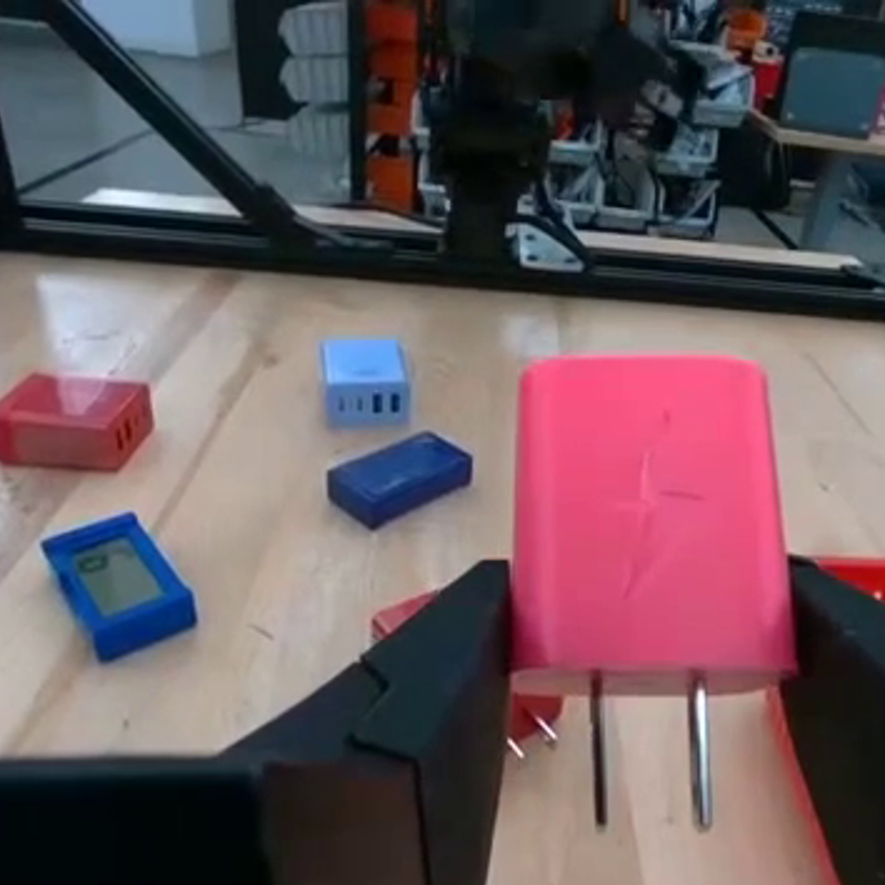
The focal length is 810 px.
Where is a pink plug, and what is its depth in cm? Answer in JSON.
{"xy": [648, 546], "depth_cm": 8.9}
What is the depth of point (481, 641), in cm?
7.9
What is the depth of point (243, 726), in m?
0.27
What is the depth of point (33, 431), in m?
0.36
